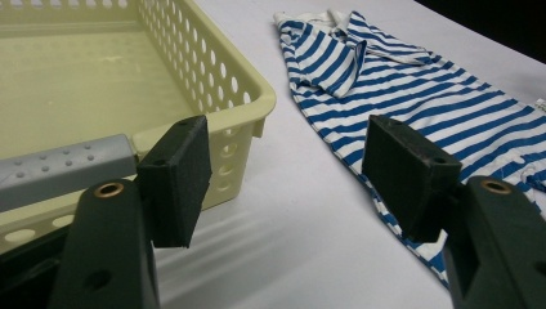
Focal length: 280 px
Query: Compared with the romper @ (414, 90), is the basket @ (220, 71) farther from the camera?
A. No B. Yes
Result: A
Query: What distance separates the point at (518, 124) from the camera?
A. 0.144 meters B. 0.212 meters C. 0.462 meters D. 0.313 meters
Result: D
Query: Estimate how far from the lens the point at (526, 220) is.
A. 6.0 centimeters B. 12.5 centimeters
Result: A
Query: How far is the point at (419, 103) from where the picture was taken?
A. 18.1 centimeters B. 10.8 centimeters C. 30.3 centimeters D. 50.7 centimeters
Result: C
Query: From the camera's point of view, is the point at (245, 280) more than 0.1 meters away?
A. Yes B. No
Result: A
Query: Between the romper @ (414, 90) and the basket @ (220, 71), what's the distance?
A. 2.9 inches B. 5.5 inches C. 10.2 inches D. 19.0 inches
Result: C
